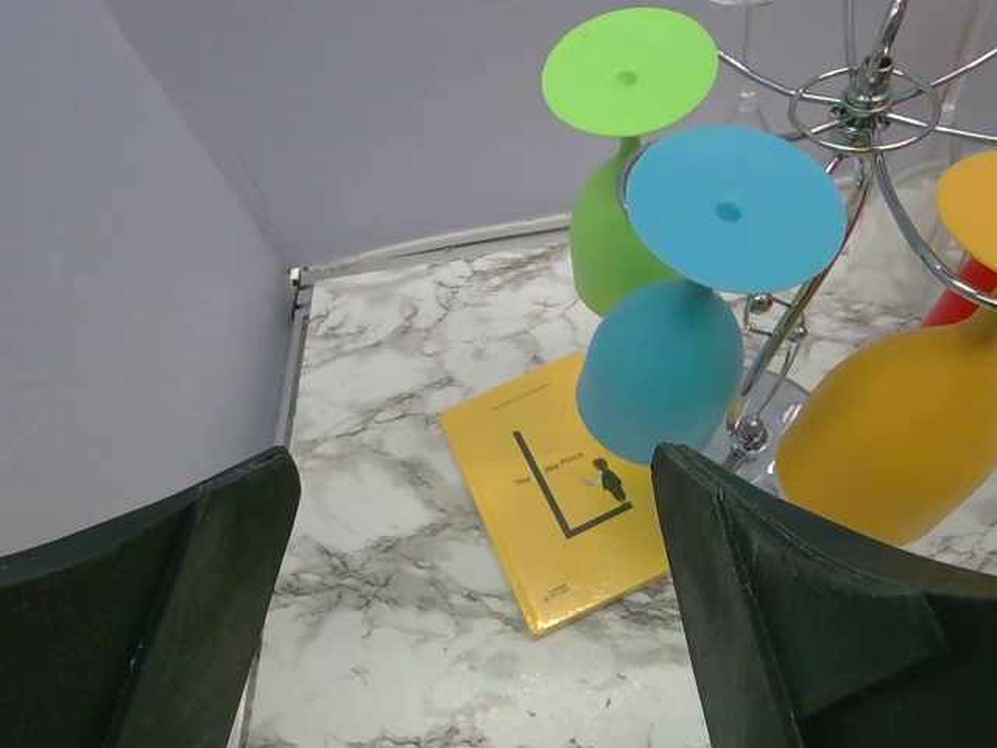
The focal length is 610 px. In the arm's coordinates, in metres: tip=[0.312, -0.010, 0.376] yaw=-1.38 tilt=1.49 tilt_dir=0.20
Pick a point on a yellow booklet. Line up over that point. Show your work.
Yellow booklet: at (569, 515)
Where the gripper would land: (569, 689)
Offset right in the picture ~ 0.009 m
Offset up in the picture ~ 0.128 m
Picture right, in the arm's axes = (cos(yaw), sin(yaw)) = (cos(-1.38), sin(-1.38)) = (0.190, -0.982)
Picture up, in the arm's axes = (-sin(yaw), cos(yaw)) = (0.982, 0.190)
Move = offset right * picture right + offset up * picture up = 0.009 * (0.190, -0.982) + 0.128 * (0.982, 0.190) = (0.127, 0.015) m
Target = tip + move = (0.312, -0.010) + (0.127, 0.015) = (0.439, 0.005) m
Distance to move = sqrt(0.127**2 + 0.015**2) = 0.128 m
Lined up before the move (within 0.02 m)? 0.128 >= 0.02, so no
